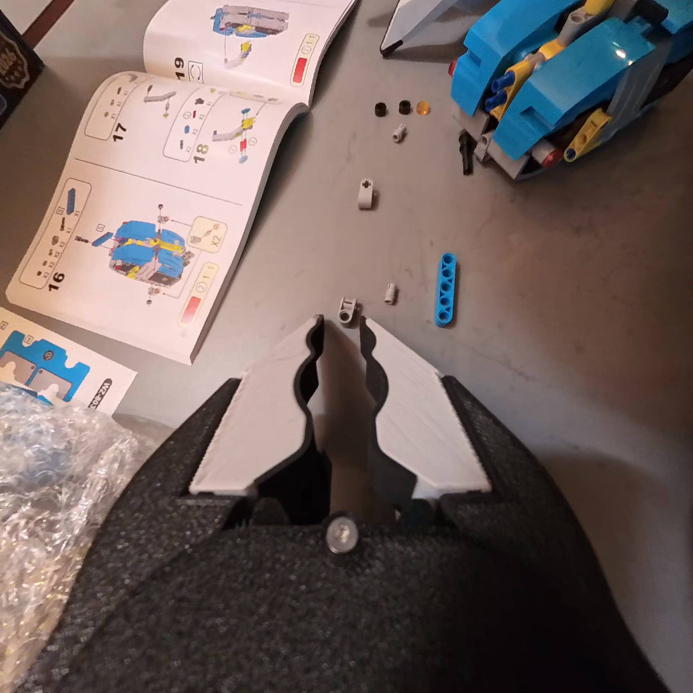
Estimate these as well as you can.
Relative to the camera, the spot at column 194, row 356 sits at a depth of 15.9 centimetres.
Comparing the spot at column 308, row 366 and the spot at column 226, row 643, the smaller distance from the camera belongs to the spot at column 226, row 643.
The spot at column 27, row 293 sits 17.2 centimetres from the camera.
